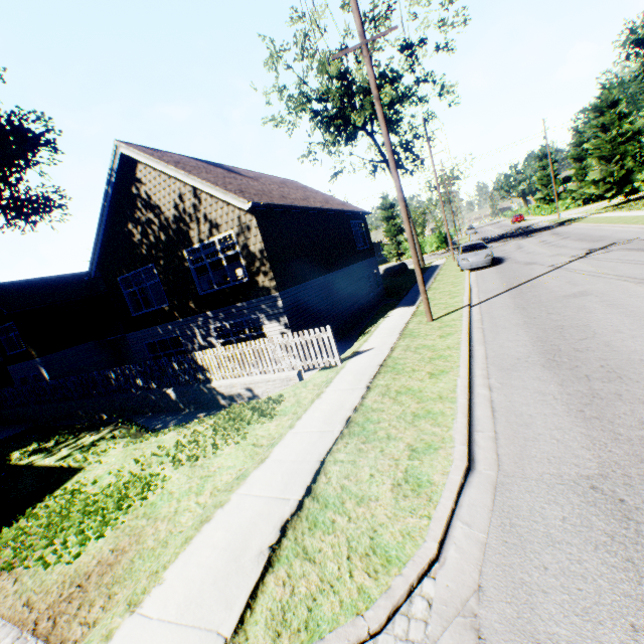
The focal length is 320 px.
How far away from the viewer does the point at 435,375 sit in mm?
6941

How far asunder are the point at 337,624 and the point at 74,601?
3500 mm

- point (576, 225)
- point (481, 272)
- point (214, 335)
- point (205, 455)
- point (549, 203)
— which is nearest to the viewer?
point (205, 455)

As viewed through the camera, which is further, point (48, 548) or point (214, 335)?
point (214, 335)

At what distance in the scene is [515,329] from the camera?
851cm

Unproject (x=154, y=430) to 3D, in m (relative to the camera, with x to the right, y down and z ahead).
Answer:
(-6.24, 4.03, 12.00)

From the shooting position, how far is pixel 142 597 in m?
3.62

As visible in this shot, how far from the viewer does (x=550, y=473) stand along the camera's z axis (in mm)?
3768

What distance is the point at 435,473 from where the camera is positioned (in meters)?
4.14

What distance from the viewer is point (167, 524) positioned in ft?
16.0

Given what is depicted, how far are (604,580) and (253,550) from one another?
3.36 meters

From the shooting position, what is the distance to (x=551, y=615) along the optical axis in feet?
8.09

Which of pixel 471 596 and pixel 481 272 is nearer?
pixel 471 596

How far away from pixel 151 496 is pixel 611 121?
159ft

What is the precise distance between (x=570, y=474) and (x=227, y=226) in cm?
1261

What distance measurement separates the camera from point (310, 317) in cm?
1468

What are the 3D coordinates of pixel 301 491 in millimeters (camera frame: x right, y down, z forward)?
(-292, 2400, 4559)

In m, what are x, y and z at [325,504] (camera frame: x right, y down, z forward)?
(0.05, 2.37, 4.18)

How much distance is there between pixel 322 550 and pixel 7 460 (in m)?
12.3

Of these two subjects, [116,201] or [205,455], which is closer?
[205,455]

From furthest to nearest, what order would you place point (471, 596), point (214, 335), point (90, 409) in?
point (90, 409)
point (214, 335)
point (471, 596)

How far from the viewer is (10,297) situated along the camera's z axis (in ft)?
71.7

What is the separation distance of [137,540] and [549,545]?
524 cm
